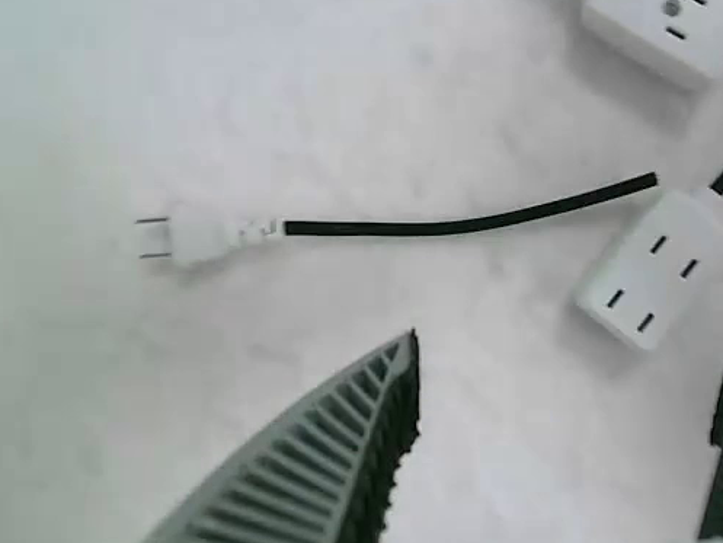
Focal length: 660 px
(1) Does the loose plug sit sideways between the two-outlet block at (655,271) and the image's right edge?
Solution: no
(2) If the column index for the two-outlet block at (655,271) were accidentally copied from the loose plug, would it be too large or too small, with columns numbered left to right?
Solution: too small
